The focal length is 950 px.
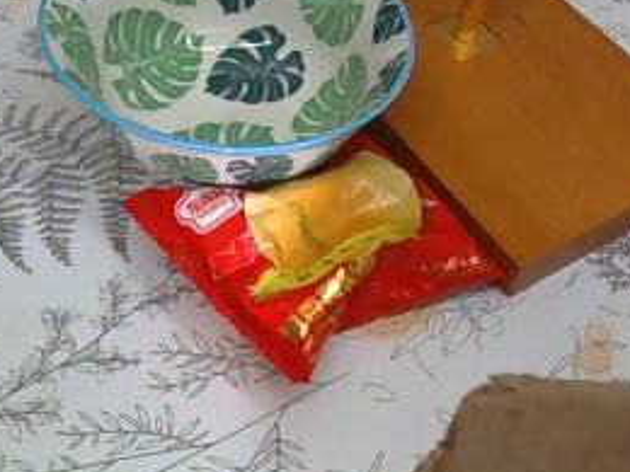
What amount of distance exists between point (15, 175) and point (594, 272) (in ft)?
0.679

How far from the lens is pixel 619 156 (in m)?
0.349

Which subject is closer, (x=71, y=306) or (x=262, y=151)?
(x=262, y=151)

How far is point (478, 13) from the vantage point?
1.227 ft

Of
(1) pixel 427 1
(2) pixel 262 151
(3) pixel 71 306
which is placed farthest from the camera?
(1) pixel 427 1

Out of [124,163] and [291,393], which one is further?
[124,163]

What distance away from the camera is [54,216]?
331 mm

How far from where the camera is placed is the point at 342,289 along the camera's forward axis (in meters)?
0.290

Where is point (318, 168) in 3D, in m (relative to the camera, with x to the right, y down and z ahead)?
(0.002, -0.024, 0.329)

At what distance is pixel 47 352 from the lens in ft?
0.976

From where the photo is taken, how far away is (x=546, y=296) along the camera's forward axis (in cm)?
32.5

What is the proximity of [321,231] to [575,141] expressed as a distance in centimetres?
11.2

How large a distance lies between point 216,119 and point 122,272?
0.228 feet

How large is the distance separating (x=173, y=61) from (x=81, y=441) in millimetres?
151

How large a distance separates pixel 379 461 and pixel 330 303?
0.049 m

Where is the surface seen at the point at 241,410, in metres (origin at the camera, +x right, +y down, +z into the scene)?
(-0.021, 0.052, 0.290)

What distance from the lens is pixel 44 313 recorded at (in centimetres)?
30.6

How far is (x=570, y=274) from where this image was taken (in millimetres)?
333

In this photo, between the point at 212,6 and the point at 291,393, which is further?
the point at 212,6

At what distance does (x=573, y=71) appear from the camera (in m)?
0.378

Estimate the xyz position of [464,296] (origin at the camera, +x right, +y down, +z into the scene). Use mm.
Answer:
(52, 21, 323)

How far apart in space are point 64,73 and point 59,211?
0.057m

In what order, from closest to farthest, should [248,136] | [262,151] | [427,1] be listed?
[262,151] < [248,136] < [427,1]
